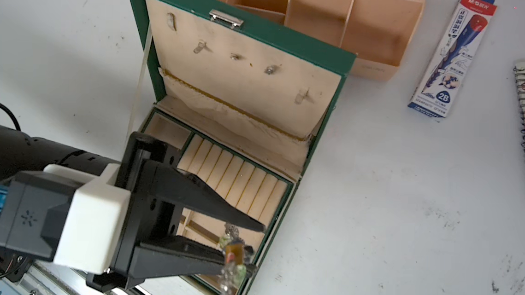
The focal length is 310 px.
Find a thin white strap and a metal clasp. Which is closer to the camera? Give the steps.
Thin white strap: pixel (148, 43), depth ~ 37.0 cm
Metal clasp: pixel (219, 17), depth ~ 27.8 cm
Depths: 27.8 < 37.0
Answer: metal clasp
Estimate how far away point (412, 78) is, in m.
0.455
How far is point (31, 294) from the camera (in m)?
0.463
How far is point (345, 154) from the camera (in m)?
0.443
